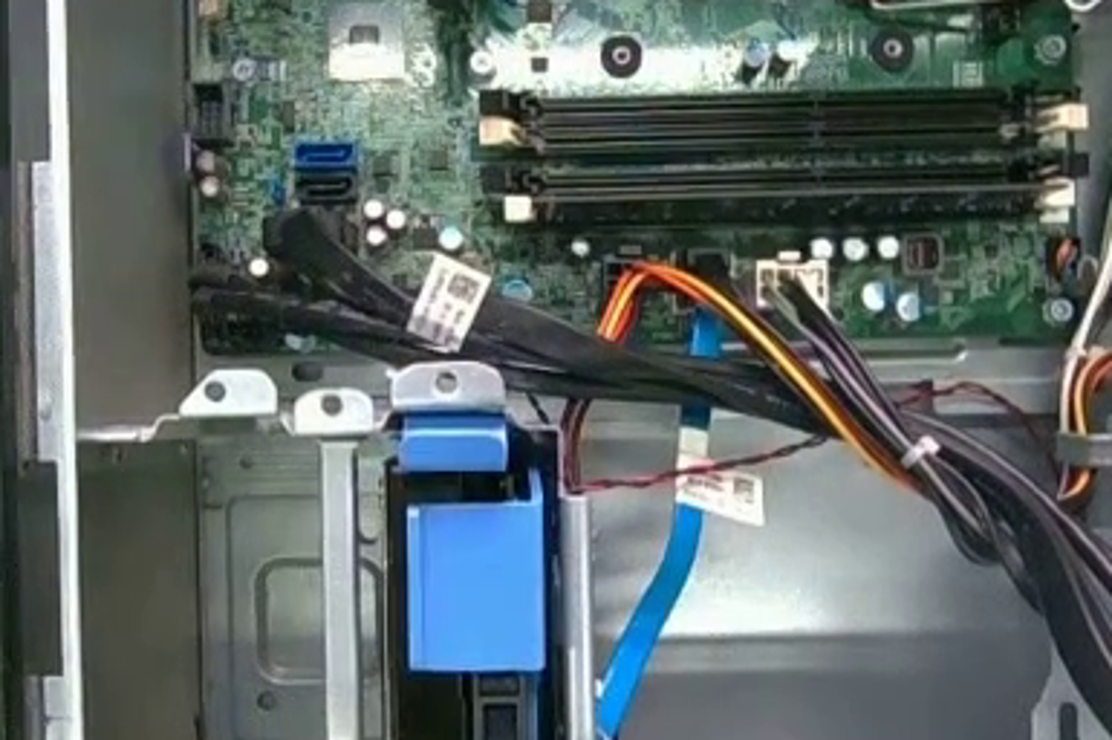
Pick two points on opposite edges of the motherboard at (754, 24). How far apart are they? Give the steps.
Physical size ≈ 24.4 cm
Opposite edges: (194, 24), (1073, 24)
Size in pixels = 1073 - 194 = 879 px
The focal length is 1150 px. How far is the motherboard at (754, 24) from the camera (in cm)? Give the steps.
Distance = focal length × physical size / size in pixels = 1150 × 24.4 / 879 = 31.9 cm
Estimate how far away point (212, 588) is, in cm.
33.4
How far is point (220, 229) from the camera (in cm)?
31.9
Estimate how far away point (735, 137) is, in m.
0.31
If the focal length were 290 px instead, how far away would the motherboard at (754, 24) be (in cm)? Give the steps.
Distance = focal length × physical size / size in pixels = 290 × 24.4 / 879 = 8.1 cm
